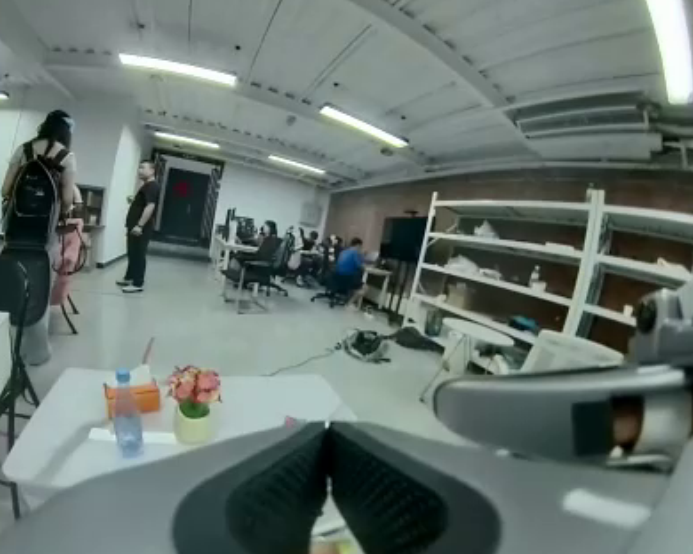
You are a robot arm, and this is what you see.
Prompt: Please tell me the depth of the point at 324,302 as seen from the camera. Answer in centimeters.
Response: It's roughly 446.6 centimeters from the lens.

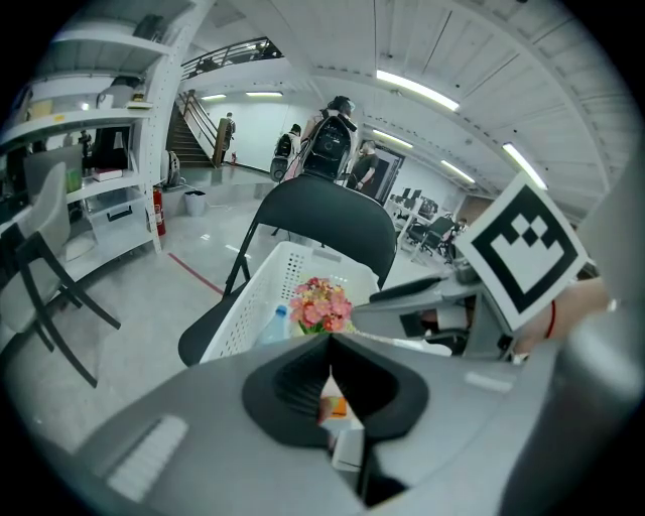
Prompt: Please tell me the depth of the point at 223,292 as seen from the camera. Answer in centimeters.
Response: It's roughly 87.0 centimeters from the lens.

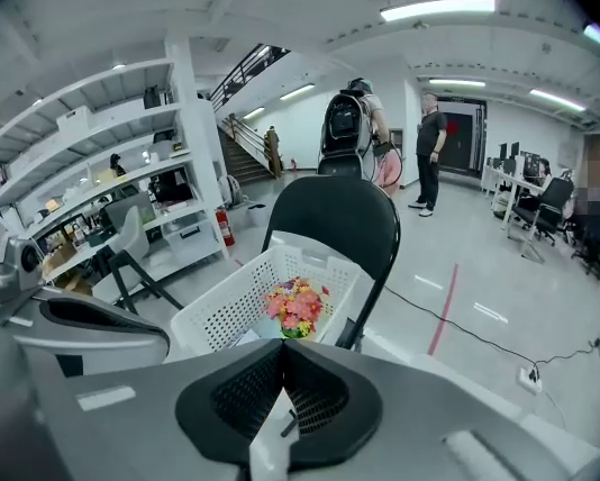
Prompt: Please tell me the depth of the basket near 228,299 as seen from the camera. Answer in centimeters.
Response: It's roughly 37.5 centimeters from the lens.

